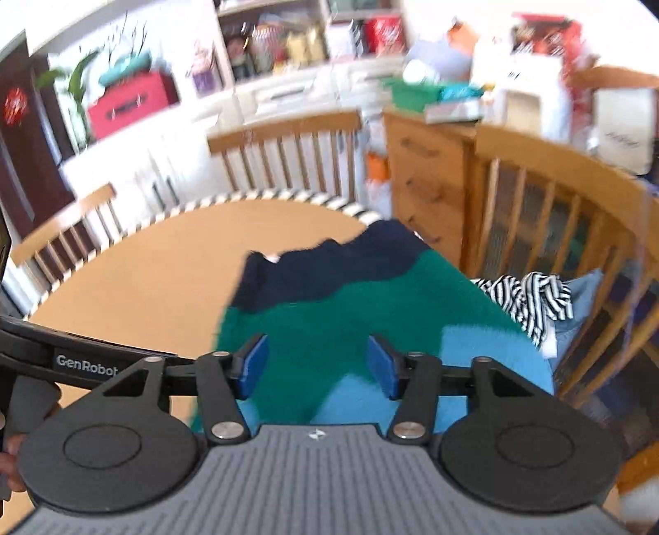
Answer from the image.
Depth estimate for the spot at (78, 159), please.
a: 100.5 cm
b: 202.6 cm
a: 100.5 cm
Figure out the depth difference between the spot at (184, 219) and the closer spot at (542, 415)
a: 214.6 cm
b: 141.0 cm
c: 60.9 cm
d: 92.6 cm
c: 60.9 cm
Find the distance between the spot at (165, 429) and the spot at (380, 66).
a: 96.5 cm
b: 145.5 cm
b: 145.5 cm
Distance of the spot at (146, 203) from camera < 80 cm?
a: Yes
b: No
b: No
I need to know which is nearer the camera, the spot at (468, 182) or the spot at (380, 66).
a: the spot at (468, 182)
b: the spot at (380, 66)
a: the spot at (468, 182)
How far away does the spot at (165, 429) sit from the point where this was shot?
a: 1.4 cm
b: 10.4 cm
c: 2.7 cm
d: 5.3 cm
d: 5.3 cm
